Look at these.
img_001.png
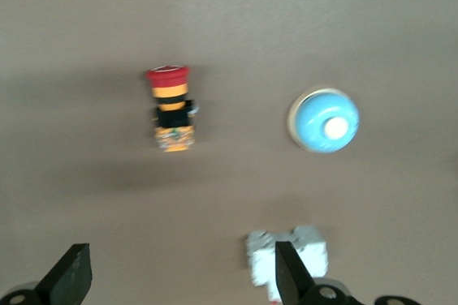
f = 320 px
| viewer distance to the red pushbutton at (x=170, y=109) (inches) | 11.4 |
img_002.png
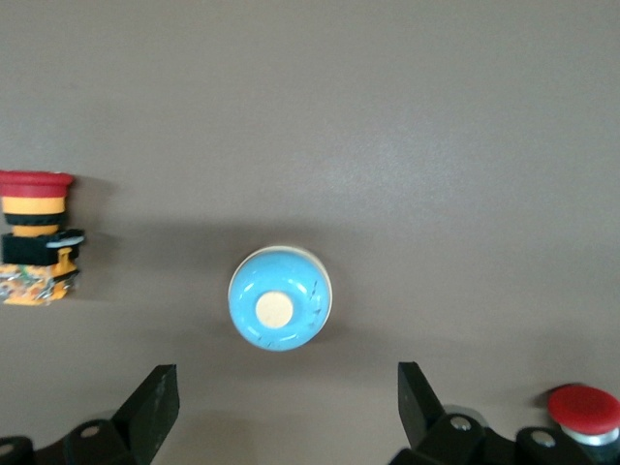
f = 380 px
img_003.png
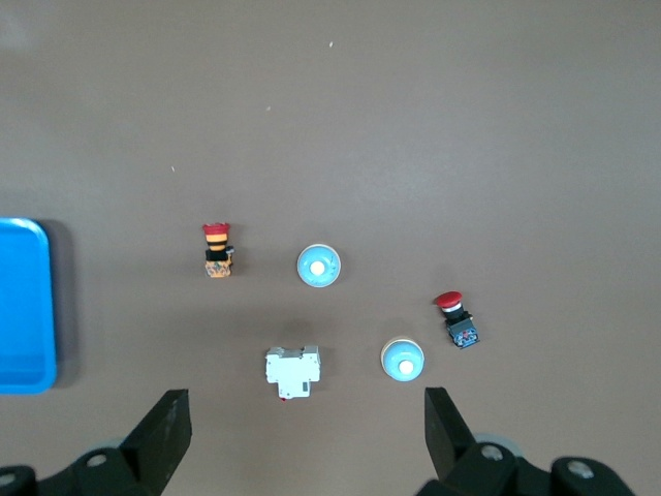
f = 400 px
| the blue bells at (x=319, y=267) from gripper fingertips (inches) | 15.7 |
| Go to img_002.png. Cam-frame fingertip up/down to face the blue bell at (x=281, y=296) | up |
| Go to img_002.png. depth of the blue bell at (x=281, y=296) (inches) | 7.9 |
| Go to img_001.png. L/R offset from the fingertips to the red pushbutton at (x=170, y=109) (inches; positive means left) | 0.7 |
